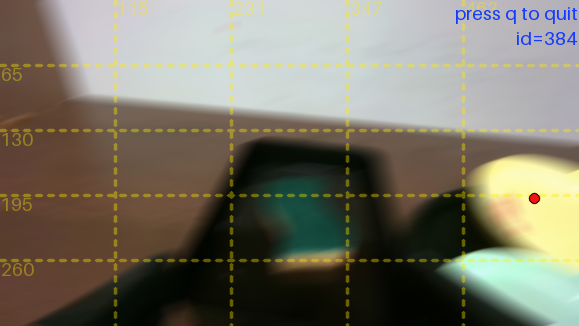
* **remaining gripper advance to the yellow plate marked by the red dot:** 10in
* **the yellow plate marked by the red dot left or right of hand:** right
